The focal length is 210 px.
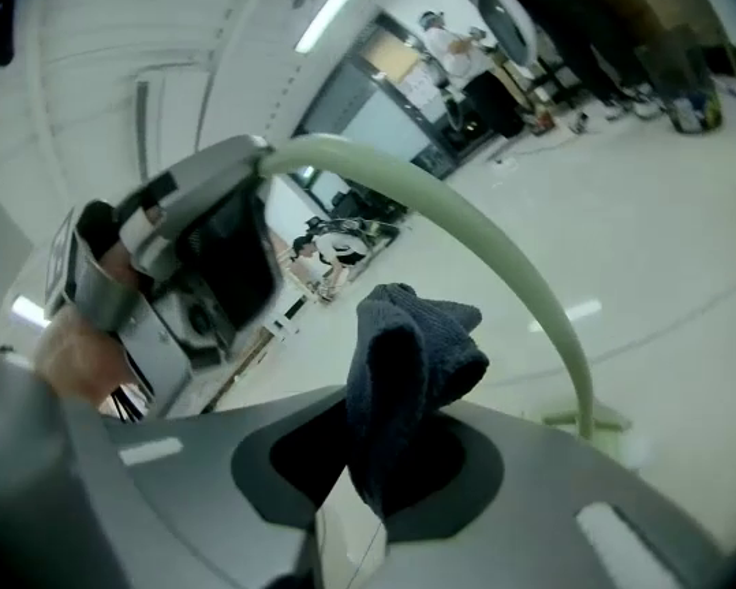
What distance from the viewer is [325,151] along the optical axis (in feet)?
0.27

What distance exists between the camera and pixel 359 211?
11.270ft

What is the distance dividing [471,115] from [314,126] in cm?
270.6

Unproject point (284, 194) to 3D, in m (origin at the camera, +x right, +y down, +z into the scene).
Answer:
(-1.784, -2.105, 3.968)

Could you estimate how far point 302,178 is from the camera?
386.8 cm

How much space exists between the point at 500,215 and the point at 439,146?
276.7 cm

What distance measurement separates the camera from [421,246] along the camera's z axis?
3.874 feet

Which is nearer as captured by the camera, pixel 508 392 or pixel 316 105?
pixel 508 392

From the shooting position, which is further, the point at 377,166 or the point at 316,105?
the point at 316,105

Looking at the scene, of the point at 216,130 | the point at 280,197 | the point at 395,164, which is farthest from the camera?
the point at 280,197

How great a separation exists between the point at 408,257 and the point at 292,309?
10.950 feet

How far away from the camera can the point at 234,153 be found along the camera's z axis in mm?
96

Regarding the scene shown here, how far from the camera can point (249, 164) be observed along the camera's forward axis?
0.338 ft

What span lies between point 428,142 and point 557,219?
3.10 meters

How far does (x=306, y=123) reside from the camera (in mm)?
3124

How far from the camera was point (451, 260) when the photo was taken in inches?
29.69

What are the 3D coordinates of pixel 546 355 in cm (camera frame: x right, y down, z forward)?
(27.9, 9.9, 25.6)

